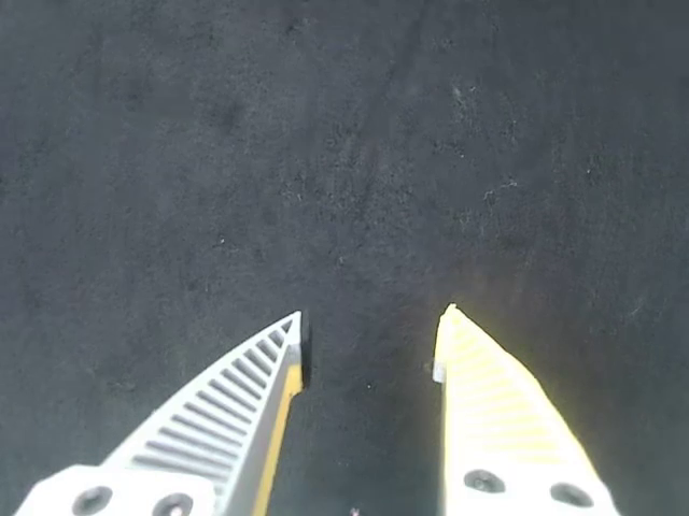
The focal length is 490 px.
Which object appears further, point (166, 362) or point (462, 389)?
point (166, 362)

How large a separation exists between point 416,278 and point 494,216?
0.141ft

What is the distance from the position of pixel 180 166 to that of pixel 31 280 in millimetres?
66

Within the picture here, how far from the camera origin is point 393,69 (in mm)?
213

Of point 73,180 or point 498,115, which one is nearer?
point 73,180

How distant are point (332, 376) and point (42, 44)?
0.580 feet

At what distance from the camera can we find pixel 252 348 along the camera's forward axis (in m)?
0.11

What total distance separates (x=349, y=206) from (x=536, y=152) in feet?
0.28

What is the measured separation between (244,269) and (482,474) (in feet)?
0.41

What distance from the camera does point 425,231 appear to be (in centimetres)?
19.3

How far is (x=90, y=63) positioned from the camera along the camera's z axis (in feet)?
0.65

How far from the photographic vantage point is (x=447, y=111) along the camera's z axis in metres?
0.21

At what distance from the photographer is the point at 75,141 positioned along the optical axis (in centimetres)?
19.0

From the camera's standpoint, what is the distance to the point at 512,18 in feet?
0.75

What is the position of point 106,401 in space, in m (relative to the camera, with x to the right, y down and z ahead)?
(-0.076, 0.050, 0.166)

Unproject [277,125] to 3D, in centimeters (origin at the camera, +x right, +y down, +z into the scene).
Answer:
(-2.3, -5.2, 20.0)

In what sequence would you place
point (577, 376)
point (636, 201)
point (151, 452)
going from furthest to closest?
point (636, 201) → point (577, 376) → point (151, 452)

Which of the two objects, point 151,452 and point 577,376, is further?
point 577,376

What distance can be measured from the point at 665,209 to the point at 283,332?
18.0cm

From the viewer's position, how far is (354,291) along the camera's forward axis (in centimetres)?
18.4

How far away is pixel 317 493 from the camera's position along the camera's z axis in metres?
0.16

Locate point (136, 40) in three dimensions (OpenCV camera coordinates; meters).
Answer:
(-0.082, -0.088, 0.204)

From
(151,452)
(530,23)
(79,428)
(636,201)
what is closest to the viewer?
(151,452)
